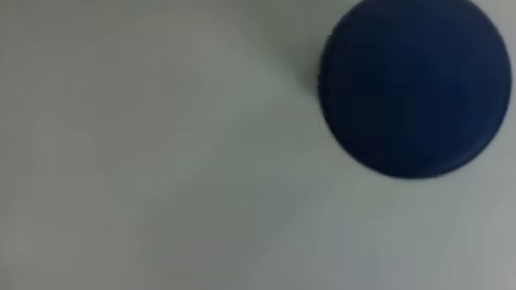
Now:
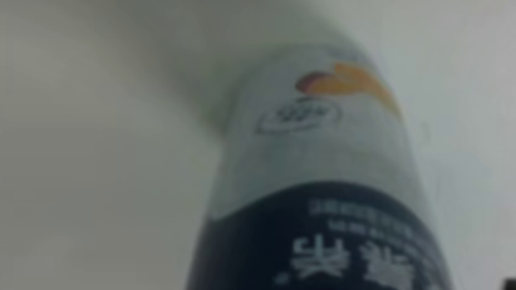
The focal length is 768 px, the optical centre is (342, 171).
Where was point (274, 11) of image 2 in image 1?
[345, 4]
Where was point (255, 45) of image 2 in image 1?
[333, 26]
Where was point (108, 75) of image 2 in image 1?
[239, 47]
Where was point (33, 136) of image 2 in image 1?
[187, 88]
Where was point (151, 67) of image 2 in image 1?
[266, 41]
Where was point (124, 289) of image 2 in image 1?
[237, 201]
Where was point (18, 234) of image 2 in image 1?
[168, 159]
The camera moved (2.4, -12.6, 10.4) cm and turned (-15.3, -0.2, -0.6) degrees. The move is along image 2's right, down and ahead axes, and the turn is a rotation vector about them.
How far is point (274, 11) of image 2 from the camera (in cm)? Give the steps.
Match in image 1: (345, 4)
Lens distortion: small
Corrected for the turn = (345, 4) rotated by (15.3, 0.2, 0.6) degrees = (351, -230)
Disparity in y = -230 - 11 = -241 px
Pixels from centre = -230 - 171 = -401 px
Depth = (focal length × move down - pixels from centre × move ahead) / disparity = (768 × (-12.6) - (-401) × 10.4) / (-241) = (-9676.8 - (-4170.4)) / (-241) = -5506.4 / (-241) = 22.8 cm
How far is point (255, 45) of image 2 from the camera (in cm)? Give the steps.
Match in image 1: (333, 26)
Lens distortion: small
Corrected for the turn = (333, 26) rotated by (15.3, 0.2, 0.6) degrees = (338, -204)
Disparity in y = -204 - 45 = -249 px
Pixels from centre = -204 - 171 = -375 px
Depth = (focal length × move down - pixels from centre × move ahead) / disparity = (768 × (-12.6) - (-375) × 10.4) / (-249) = (-9676.8 - (-3900)) / (-249) = -5776.8 / (-249) = 23.2 cm
